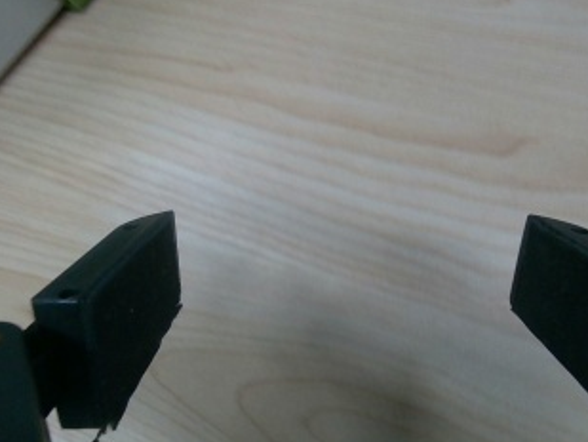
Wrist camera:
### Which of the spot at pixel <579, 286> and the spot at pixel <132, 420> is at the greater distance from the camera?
The spot at pixel <132, 420>.

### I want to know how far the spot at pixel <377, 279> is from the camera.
14.2 cm.

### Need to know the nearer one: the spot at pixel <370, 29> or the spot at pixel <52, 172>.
The spot at pixel <52, 172>.

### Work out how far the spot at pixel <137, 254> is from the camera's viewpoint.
7.7 cm.

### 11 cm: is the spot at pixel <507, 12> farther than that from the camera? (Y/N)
Y.

